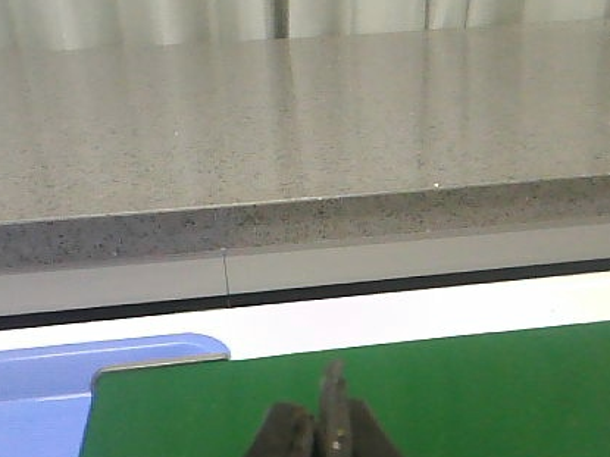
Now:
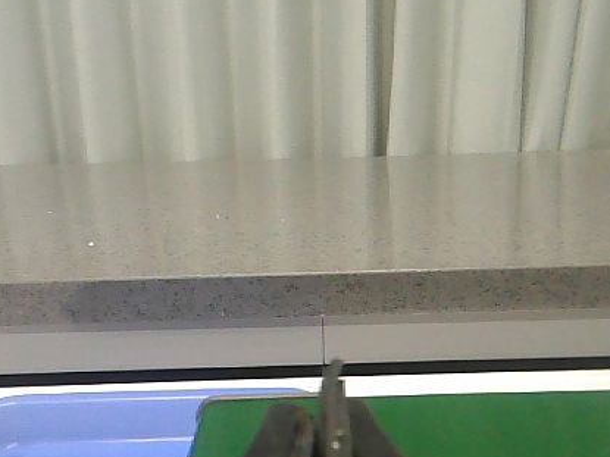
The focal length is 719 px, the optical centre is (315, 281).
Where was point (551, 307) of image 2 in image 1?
[453, 227]
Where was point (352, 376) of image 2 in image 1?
[257, 306]
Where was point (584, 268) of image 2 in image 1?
[484, 186]
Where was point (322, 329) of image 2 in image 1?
[224, 261]
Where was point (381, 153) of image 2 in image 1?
[282, 34]
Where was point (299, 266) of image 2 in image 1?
[193, 197]
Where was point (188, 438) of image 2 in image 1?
[88, 394]
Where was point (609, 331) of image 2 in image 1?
[508, 245]
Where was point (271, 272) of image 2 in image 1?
[163, 207]
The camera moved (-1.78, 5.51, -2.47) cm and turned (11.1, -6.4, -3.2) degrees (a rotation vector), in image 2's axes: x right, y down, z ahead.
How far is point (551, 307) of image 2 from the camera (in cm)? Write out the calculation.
Same point in image 1: (453, 227)
Lens distortion: small
With the camera's turn undone = (453, 227) rotated by (-11.1, 6.4, 3.2) degrees = (539, 378)
Parallax in y = 378 - 307 = 71 px
Pixels from centre = 378 - 281 = 97 px
Depth = (focal length * move down - pixels from centre * move ahead) / parallax = (719 * 5.51 - 97 * (-2.47)) / 71 = (3961.69 - (-239.59)) / 71 = 4201.28 / 71 = 59.2 cm
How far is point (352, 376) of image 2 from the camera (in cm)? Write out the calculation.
Same point in image 1: (257, 306)
Lens distortion: small
With the camera's turn undone = (257, 306) rotated by (-11.1, 6.4, 3.2) degrees = (332, 447)
Parallax in y = 447 - 376 = 71 px
Pixels from centre = 447 - 281 = 166 px
Depth = (focal length * move down - pixels from centre * move ahead) / parallax = (719 * 5.51 - 166 * (-2.47)) / 71 = (3961.69 - (-410.02)) / 71 = 4371.71 / 71 = 61.6 cm
